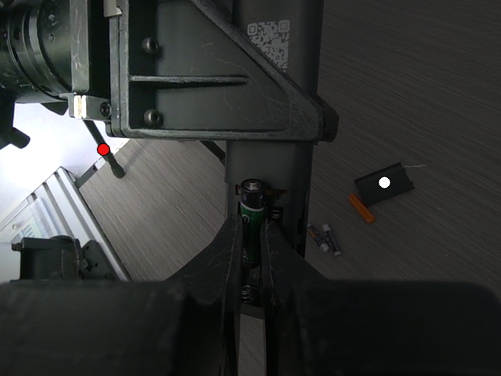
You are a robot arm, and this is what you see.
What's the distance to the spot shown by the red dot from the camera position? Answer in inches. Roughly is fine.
Approx. 21 inches
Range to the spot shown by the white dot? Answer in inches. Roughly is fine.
Approx. 16 inches
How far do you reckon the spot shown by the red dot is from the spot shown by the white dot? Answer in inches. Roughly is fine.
Approx. 17 inches
